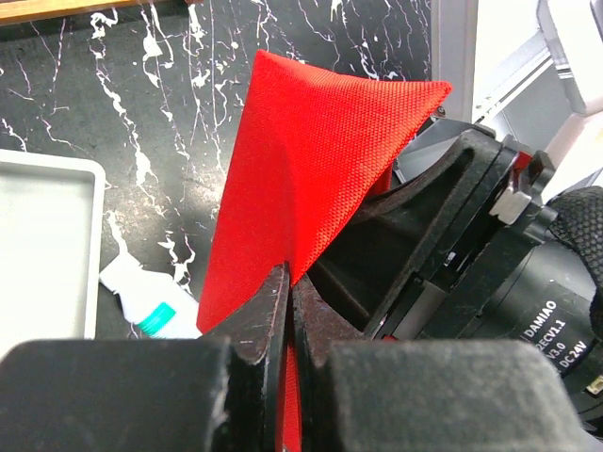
**Question:** Could you check if the red pouch at [316, 151] is closer to the camera than 7.4 centimetres? Write 1 for yes and 0 for no.
**Answer:** 0

**Question:** What's the camera-distance offset of the surface at [70, 40] beyond the surface at [566, 264]? (Unit: centimeters) Round it.
**Answer:** 18 centimetres.

**Question:** Which of the surface at [536, 90] or the surface at [269, 134] is the shorter distance from the camera?
**Answer:** The surface at [269, 134].

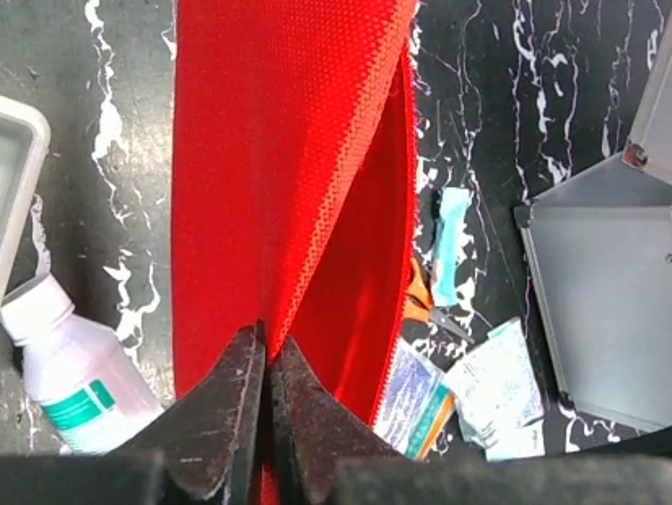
**Question:** Could you check if the red fabric at [287, 144] is closer to the camera than 5.6 centimetres? Write 1 for yes and 0 for no.
**Answer:** 0

**Question:** Which of the surface at [293, 194] or the surface at [632, 228] is the shorter distance from the camera?
**Answer:** The surface at [293, 194].

